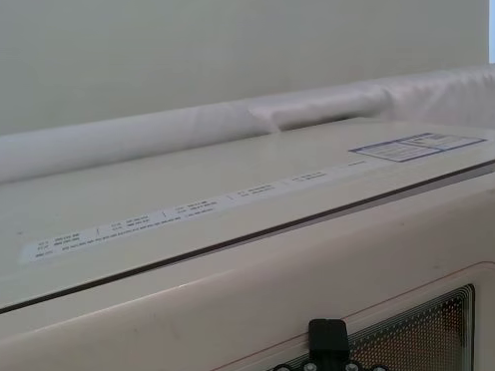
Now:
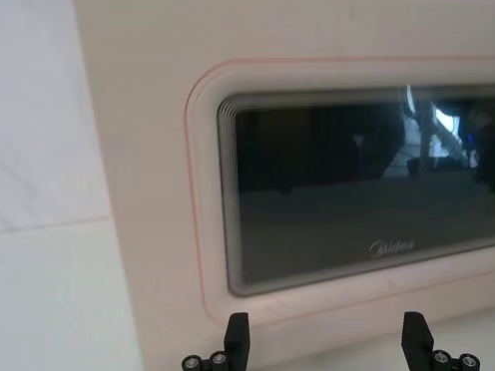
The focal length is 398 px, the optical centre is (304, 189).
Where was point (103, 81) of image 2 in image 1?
out of view
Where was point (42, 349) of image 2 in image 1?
out of view
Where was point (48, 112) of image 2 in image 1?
out of view
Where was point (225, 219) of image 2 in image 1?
out of view
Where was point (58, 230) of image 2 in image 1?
out of view
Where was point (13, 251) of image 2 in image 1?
out of view
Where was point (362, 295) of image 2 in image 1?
out of view
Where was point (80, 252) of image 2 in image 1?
out of view
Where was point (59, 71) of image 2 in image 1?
out of view
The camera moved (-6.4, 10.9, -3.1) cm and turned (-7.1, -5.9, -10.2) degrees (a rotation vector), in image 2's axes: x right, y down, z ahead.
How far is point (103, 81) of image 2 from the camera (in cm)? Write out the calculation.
Same point in image 1: out of view, so can't triangulate
Depth by eye ~ 16.4 cm
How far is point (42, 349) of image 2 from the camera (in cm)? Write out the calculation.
Same point in image 1: out of view, so can't triangulate
Depth by eye ~ 29.6 cm
